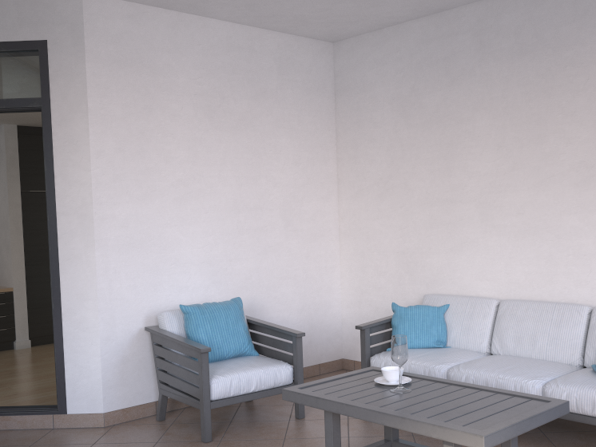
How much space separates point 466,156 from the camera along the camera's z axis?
527 centimetres

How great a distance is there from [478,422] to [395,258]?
2875 mm

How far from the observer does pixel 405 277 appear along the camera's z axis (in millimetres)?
5741

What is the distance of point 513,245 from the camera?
4986 millimetres

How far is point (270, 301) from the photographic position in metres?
5.77

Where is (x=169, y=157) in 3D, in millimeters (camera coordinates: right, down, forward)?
(-923, -473, 5182)

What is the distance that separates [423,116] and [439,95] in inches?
8.1

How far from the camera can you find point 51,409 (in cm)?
485

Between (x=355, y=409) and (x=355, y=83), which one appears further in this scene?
(x=355, y=83)

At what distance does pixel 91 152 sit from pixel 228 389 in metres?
1.81

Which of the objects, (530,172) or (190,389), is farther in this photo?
(530,172)

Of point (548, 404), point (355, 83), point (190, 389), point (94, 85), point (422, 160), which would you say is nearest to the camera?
point (548, 404)

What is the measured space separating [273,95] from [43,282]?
15.0 feet

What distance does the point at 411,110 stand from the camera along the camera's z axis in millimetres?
5647

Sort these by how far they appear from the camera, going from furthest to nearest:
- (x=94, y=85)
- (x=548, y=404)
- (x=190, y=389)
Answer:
(x=94, y=85), (x=190, y=389), (x=548, y=404)

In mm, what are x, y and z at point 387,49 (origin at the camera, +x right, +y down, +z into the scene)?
(729, -1422, 5824)

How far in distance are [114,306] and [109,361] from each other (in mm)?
375

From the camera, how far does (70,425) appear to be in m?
4.82

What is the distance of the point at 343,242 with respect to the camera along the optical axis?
627 centimetres

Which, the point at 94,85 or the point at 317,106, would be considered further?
the point at 317,106

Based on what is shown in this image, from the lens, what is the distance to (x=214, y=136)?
5444 mm

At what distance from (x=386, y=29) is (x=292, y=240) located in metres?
1.89

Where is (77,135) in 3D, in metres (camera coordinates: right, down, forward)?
(-1.45, -0.58, 4.79)
